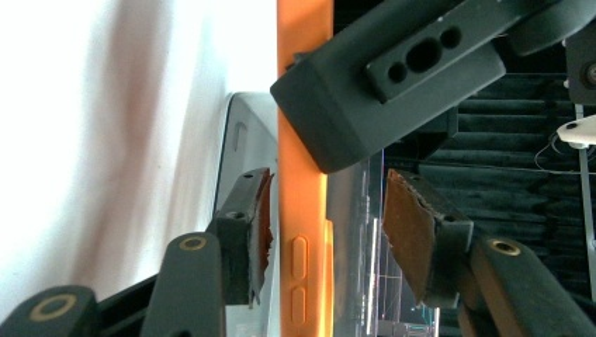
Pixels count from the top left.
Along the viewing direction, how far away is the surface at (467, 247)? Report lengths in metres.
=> Looking through the camera, the surface at (467, 247) is about 0.072 metres away.
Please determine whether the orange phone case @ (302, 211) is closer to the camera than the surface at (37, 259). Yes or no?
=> yes
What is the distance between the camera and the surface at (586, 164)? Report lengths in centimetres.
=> Measured from the camera, the surface at (586, 164) is 167.7 centimetres away.
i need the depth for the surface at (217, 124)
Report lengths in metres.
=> Looking through the camera, the surface at (217, 124) is about 0.190 metres away.
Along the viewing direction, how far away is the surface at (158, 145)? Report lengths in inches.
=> Looking through the camera, the surface at (158, 145) is about 5.3 inches away.
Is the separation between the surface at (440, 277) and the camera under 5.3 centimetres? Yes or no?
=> no
